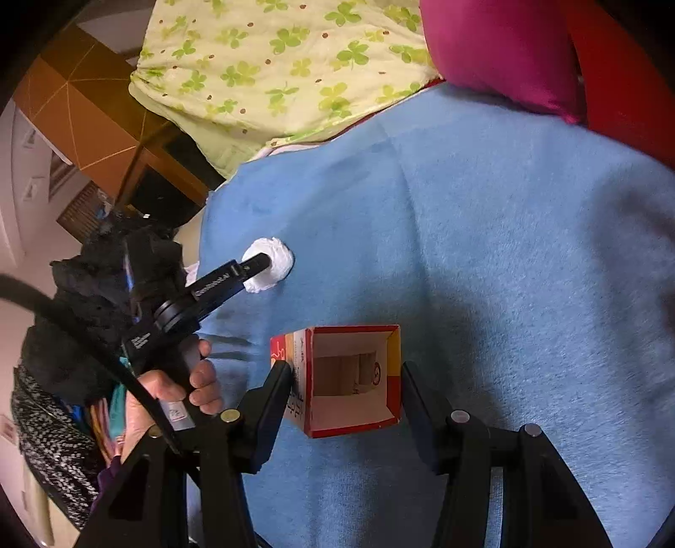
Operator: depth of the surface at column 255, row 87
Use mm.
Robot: 583 millimetres.
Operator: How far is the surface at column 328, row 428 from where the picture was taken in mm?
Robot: 102 millimetres.
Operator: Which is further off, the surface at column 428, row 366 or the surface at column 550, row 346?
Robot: The surface at column 428, row 366.
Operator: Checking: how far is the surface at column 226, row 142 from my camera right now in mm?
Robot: 789 millimetres.
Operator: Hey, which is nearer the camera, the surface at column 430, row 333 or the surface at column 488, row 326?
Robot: The surface at column 488, row 326.
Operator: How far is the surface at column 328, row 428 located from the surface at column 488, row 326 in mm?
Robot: 104 millimetres.
